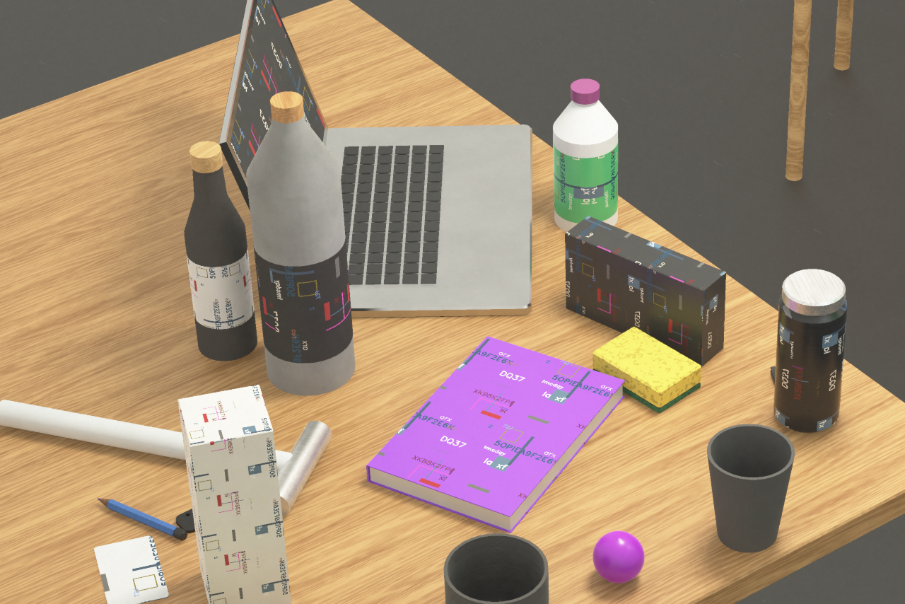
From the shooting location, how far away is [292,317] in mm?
2325

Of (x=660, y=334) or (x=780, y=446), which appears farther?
(x=660, y=334)

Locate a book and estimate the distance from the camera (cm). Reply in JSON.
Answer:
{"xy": [496, 433], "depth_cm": 229.0}

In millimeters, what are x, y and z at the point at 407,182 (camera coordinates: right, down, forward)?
(-49, -131, 2658)

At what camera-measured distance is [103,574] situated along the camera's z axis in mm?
2181

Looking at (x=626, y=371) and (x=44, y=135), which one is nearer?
(x=626, y=371)

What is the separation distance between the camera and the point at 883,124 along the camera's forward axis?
426.8 cm

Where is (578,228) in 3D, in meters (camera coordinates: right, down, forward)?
(0.126, -0.074, 2.429)

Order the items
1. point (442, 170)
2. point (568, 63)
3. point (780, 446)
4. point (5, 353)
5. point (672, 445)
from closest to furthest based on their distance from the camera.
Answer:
1. point (780, 446)
2. point (672, 445)
3. point (5, 353)
4. point (442, 170)
5. point (568, 63)

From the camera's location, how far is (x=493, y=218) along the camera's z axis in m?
2.594

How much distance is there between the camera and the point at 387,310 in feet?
8.109

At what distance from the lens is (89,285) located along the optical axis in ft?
8.349

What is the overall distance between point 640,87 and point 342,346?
83.76 inches

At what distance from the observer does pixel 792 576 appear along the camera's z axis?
3346 millimetres

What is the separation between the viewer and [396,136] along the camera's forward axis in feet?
8.973

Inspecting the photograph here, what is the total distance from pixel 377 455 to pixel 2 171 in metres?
0.695

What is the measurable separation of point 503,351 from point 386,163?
380 mm

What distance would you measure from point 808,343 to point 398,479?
0.398 m
